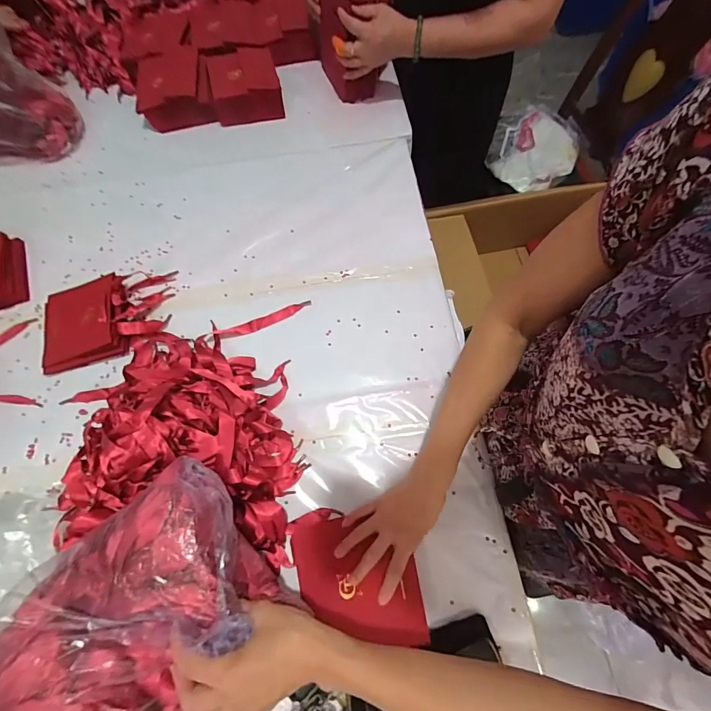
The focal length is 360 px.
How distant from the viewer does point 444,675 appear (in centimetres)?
30.2

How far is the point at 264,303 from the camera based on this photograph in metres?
0.648

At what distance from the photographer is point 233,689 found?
30.3cm

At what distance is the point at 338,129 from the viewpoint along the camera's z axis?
78.9 cm

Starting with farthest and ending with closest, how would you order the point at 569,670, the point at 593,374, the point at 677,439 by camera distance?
the point at 569,670, the point at 593,374, the point at 677,439

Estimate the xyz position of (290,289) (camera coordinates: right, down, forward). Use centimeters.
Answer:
(-11.7, -11.8, 65.0)

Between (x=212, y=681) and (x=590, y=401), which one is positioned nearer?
(x=590, y=401)

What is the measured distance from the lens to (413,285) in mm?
643

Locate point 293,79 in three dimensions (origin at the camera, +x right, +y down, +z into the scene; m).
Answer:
(-0.145, -0.643, 0.843)

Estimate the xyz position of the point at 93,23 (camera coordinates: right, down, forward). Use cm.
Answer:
(-60.0, -76.0, 82.9)

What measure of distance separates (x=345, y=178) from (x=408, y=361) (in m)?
0.412

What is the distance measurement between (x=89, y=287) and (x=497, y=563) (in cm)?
78.6

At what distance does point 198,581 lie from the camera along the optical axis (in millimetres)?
340

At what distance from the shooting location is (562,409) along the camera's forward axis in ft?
0.875

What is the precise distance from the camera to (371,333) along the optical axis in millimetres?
617

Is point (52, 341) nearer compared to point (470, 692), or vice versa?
point (470, 692)

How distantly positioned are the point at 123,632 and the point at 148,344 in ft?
1.360

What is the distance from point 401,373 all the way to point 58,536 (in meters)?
0.519

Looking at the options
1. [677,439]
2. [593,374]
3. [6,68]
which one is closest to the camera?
[677,439]

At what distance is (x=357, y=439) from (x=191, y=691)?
32.7 centimetres

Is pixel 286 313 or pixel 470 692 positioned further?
pixel 286 313

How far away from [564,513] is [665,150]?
0.267 meters

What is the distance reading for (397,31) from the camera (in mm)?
665
